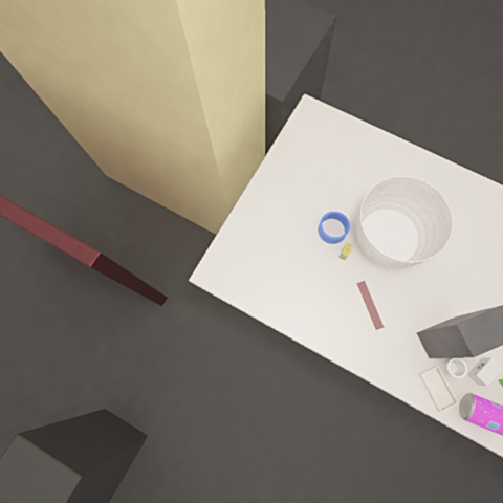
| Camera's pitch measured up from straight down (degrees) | 16 degrees |
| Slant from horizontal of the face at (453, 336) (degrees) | 90 degrees |
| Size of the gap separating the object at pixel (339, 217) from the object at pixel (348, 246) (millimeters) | 18 millimeters |
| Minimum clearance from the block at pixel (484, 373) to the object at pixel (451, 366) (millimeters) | 22 millimeters |
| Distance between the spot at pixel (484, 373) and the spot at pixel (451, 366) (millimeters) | 83 millimeters |
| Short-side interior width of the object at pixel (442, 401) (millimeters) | 49 millimeters |
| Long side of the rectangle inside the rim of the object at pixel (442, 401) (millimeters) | 101 millimeters |
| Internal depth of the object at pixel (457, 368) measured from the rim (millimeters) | 37 millimeters |
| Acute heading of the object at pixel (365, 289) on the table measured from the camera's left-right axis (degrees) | 72 degrees |
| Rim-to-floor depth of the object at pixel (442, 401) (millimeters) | 23 millimeters |
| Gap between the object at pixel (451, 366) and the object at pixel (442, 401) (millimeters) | 13 millimeters |
